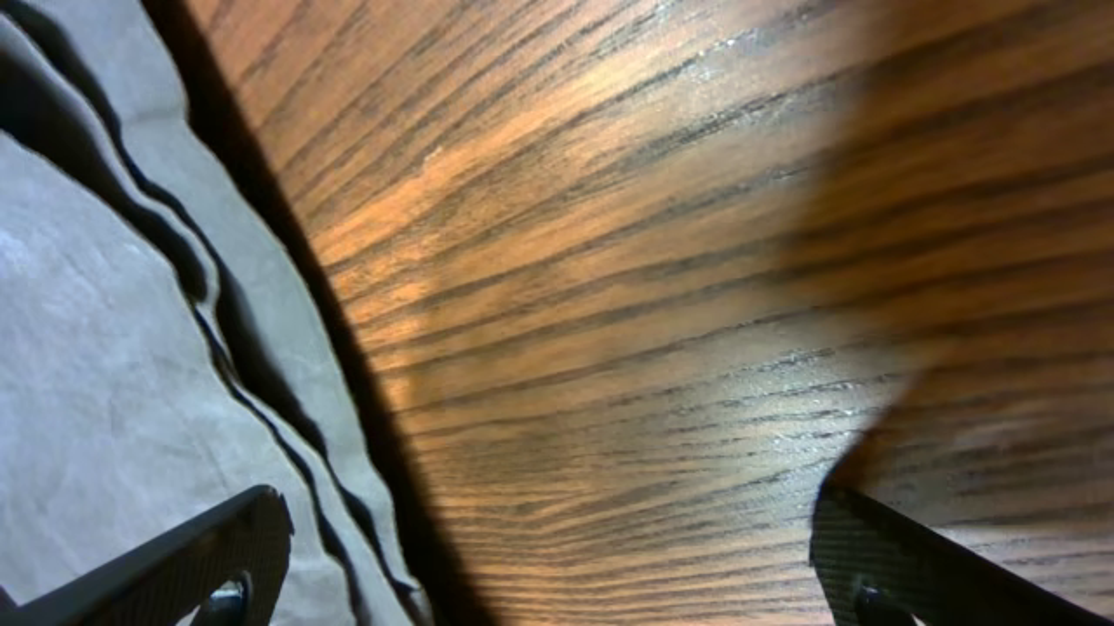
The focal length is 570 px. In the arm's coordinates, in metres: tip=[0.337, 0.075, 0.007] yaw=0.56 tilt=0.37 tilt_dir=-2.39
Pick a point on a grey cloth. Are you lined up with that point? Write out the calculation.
Grey cloth: pixel (141, 433)
Spot straight below the gripper: (588, 441)
Gap right in the picture ≈ -0.148 m
Gap up in the picture ≈ -0.044 m
Picture right, in the arm's axes = (cos(yaw), sin(yaw)) = (cos(0.56), sin(0.56)) = (0.847, 0.531)
Picture up, in the arm's axes = (-sin(yaw), cos(yaw)) = (-0.531, 0.847)
Move = gap right · picture right + gap up · picture up = -0.148 · (0.847, 0.531) + (-0.044) · (-0.531, 0.847) = (-0.102, -0.116) m
Target = tip + move = (0.337, 0.075) + (-0.102, -0.116) = (0.235, -0.041) m
Distance to move = √((-0.102)² + (-0.116)²) = 0.154 m
Lined up (within 0.02 m)? 0.154 ≥ 0.02, so no
